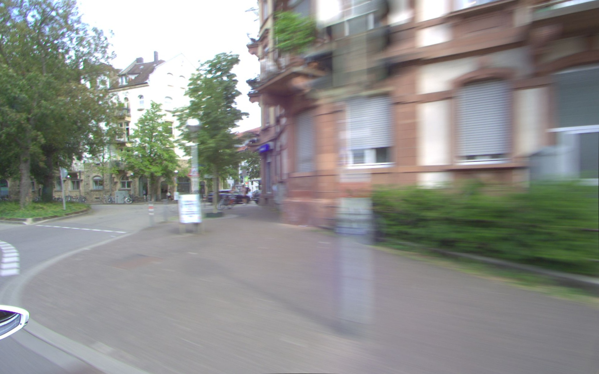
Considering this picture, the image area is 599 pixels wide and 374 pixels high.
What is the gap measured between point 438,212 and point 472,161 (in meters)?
3.23

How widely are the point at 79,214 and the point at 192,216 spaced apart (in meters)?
14.0

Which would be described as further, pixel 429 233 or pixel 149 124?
pixel 149 124

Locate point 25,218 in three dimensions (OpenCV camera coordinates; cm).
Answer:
(-1316, 121, 1468)

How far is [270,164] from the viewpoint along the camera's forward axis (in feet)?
75.1

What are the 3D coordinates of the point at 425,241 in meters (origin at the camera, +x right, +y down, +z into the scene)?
(2.45, 0.92, 5.99)

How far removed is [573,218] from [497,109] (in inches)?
174

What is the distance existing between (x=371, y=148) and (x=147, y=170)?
32.6m

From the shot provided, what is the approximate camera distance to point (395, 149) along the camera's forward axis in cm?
851

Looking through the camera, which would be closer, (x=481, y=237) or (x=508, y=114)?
(x=481, y=237)

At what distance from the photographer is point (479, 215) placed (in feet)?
16.9

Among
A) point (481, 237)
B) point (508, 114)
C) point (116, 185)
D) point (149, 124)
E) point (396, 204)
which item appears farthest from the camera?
point (116, 185)

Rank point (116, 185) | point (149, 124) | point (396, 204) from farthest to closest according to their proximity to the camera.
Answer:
point (116, 185) > point (149, 124) > point (396, 204)

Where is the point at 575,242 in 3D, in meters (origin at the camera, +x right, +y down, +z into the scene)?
(3.49, 0.61, 3.87)

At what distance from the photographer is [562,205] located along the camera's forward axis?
13.6 feet

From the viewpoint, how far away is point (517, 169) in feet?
24.0

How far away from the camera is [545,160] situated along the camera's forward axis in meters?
5.44

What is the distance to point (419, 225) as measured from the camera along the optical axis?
20.1 feet

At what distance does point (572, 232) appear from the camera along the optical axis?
151 inches

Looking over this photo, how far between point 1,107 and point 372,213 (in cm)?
1849

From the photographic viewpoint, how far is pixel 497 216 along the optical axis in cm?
493

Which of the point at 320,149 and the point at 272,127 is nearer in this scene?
the point at 320,149

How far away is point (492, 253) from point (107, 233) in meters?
11.5
